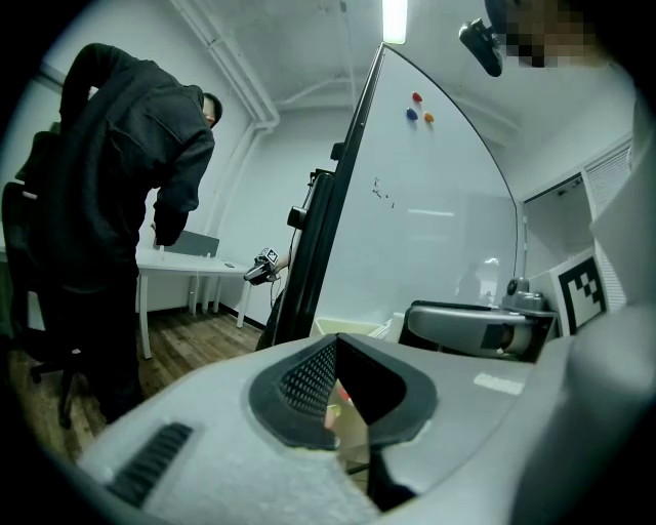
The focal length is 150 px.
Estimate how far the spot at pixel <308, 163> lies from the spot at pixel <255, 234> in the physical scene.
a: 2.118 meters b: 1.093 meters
b
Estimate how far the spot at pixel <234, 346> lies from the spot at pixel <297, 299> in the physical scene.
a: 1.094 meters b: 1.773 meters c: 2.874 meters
b
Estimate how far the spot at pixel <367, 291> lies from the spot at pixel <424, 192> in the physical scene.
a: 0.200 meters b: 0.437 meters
a
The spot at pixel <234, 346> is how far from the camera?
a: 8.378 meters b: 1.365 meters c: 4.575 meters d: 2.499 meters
b
